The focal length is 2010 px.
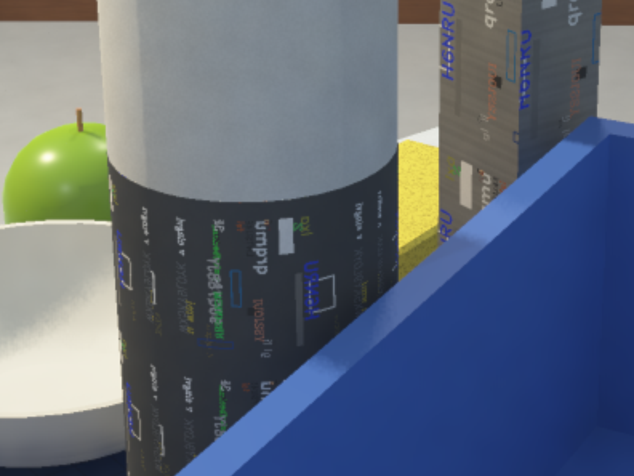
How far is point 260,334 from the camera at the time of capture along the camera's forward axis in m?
0.586

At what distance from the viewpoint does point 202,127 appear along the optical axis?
56.0 cm

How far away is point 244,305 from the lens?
58.2 cm

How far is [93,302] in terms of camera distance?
818 mm

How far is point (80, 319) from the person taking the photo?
0.815 meters

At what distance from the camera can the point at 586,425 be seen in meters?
0.740

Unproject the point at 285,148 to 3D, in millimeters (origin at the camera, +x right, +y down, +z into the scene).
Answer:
(-9, -25, 562)

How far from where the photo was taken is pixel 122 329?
618mm

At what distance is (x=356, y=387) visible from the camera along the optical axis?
0.558 m

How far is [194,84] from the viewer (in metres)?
0.555
